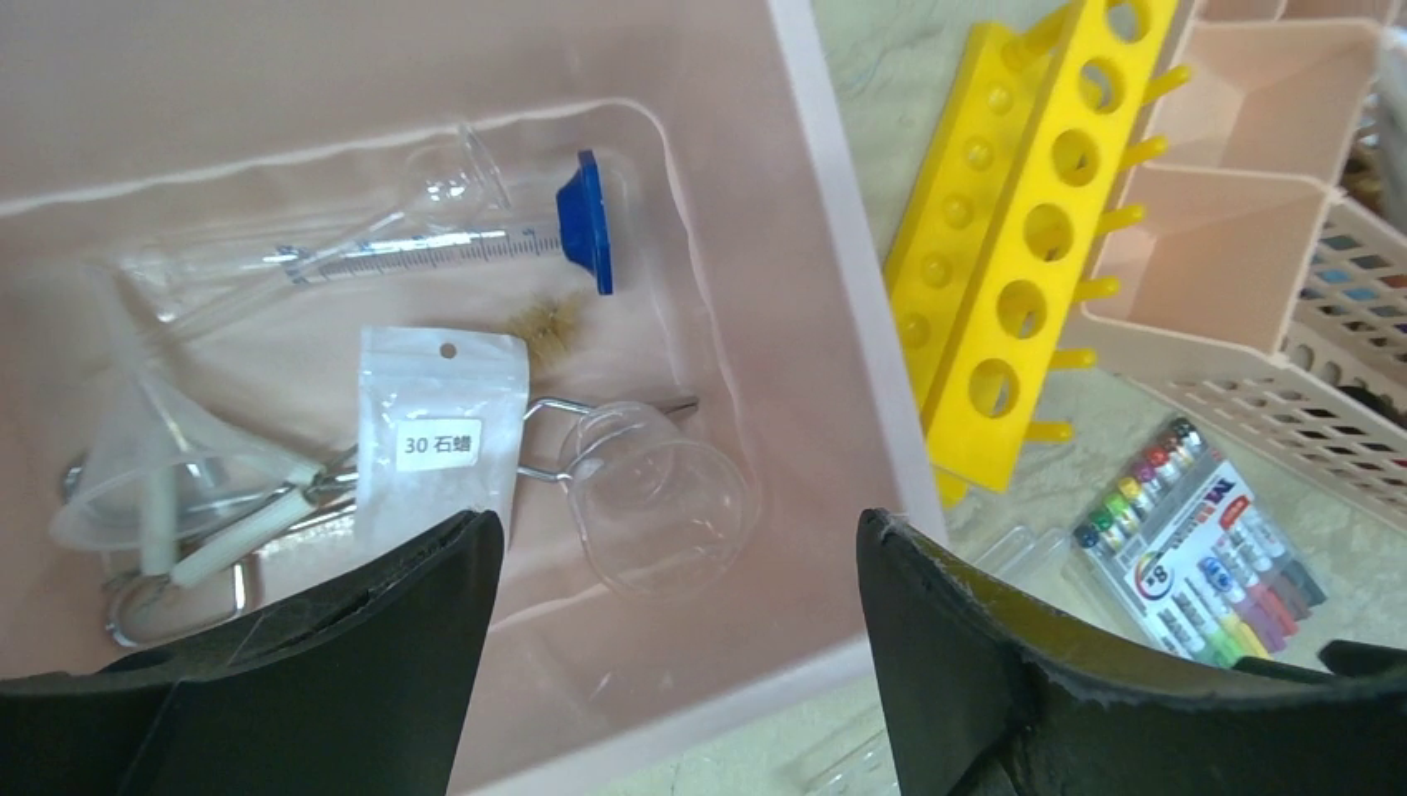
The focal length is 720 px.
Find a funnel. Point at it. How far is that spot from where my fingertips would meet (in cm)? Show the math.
Where the fingertips would meet: at (676, 526), depth ≈ 14.8 cm
Funnel: at (183, 471), depth ≈ 25.9 cm
Forward = object depth - fingertip depth = 25.9 - 14.8 = 11.1 cm
Right of the fingertips ≈ -18.7 cm
Down from the fingertips ≈ 0.0 cm
Total distance = √(forward² + right² + down²) = √(11.1² + (-18.7)² + 0.0²) = 21.7 cm
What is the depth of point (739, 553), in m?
0.300
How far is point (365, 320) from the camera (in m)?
0.282
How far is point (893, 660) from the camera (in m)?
0.121
